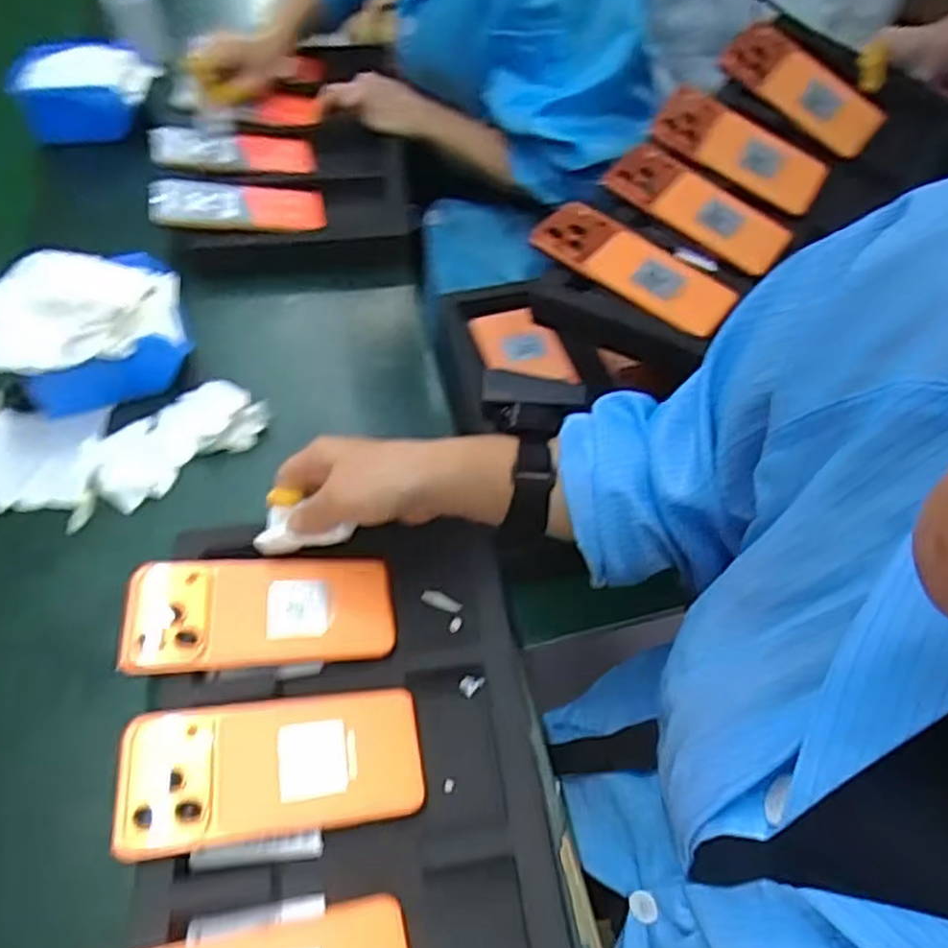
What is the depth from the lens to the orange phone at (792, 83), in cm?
74.4
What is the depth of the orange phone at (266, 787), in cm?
42.7
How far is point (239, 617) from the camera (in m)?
0.484
